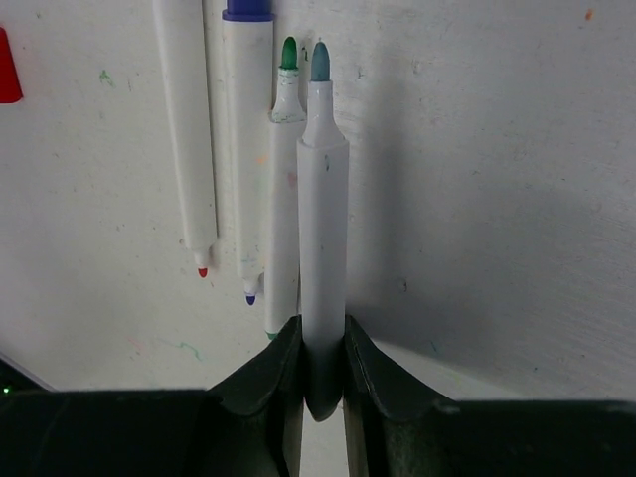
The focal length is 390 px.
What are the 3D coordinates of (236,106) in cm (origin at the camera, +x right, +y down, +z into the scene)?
(-2.5, -3.9, 10.9)

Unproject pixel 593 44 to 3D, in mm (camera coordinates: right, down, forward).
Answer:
(53, -39, 76)

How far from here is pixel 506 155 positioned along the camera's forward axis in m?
0.093

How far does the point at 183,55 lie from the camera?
4.39 inches

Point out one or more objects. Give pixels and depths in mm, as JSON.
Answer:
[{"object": "uncapped white pen", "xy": [321, 188], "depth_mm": 92}]

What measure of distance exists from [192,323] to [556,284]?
170 millimetres

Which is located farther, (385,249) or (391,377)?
(385,249)

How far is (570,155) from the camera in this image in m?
0.087

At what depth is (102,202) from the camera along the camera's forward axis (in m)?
0.186

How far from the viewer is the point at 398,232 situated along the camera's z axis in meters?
0.118

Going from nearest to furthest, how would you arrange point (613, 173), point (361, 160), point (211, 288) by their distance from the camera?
point (613, 173), point (361, 160), point (211, 288)

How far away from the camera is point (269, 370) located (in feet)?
0.301

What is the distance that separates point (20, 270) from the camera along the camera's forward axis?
0.287 m

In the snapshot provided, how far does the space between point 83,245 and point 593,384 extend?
0.799 ft

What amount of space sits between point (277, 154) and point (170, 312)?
13.7 centimetres

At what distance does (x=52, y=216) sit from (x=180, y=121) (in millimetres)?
147

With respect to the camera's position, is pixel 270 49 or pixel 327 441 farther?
pixel 327 441

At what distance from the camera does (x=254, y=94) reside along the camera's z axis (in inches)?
4.27
